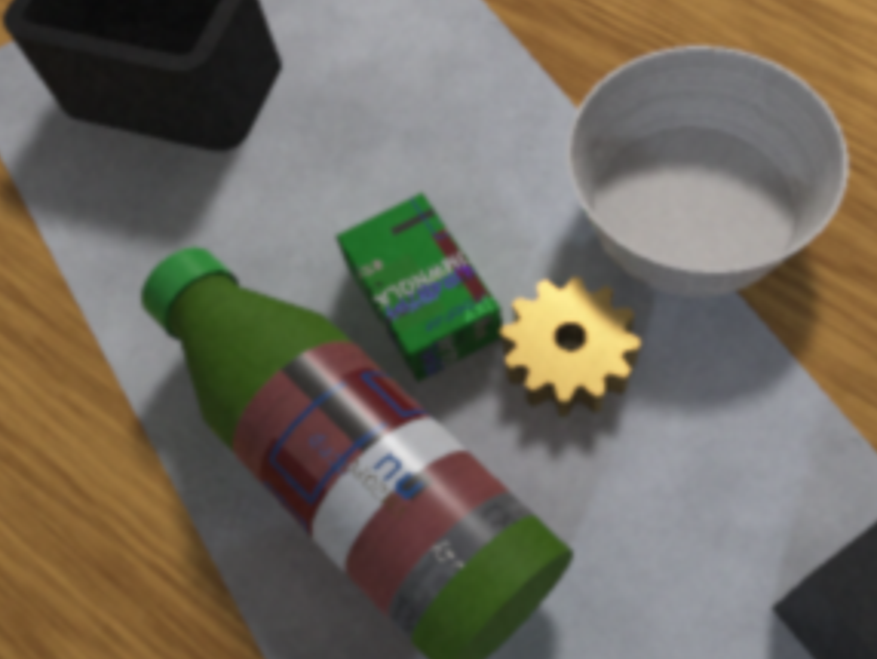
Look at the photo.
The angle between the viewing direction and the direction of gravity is 29°.
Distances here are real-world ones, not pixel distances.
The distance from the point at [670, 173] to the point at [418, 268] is 109 millimetres.
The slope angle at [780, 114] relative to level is 73°.
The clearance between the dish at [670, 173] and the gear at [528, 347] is 11 millimetres.
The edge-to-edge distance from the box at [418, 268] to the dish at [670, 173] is 43 millimetres.
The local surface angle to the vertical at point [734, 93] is 17°.
